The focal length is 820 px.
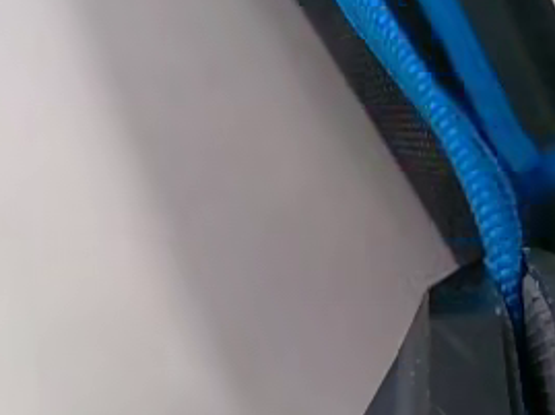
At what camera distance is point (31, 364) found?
0.122 m

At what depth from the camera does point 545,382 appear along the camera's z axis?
0.223 ft

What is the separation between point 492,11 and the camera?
7.52 inches

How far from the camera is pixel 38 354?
12.4 centimetres

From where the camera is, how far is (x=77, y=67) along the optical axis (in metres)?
0.159

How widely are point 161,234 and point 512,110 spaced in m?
0.082

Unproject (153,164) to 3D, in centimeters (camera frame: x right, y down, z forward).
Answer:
(-2.2, -0.8, 15.3)

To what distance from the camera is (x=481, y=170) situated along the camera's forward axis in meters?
0.093

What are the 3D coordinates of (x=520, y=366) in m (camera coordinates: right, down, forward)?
(0.023, 0.015, 0.075)

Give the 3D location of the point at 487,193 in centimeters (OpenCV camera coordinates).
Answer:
(2.4, -0.2, 9.1)

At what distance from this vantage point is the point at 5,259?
0.131 m

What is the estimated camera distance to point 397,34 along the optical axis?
0.352ft

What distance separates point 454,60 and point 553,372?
12.1cm

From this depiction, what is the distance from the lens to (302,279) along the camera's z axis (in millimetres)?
149
